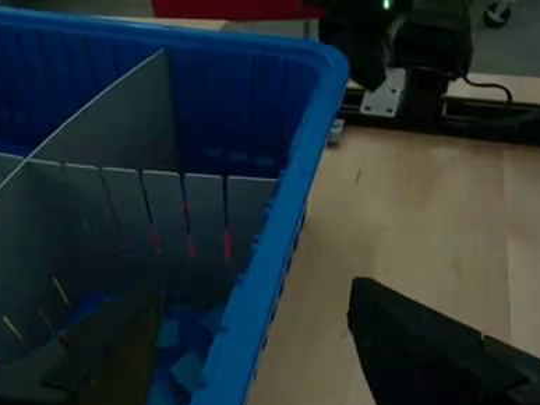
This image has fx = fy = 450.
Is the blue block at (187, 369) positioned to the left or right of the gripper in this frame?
left

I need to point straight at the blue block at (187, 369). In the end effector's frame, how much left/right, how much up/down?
left: 36 millimetres / down: 202 millimetres

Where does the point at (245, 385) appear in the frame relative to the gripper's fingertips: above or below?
below

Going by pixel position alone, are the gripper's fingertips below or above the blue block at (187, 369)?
above

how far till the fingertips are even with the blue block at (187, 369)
233 millimetres

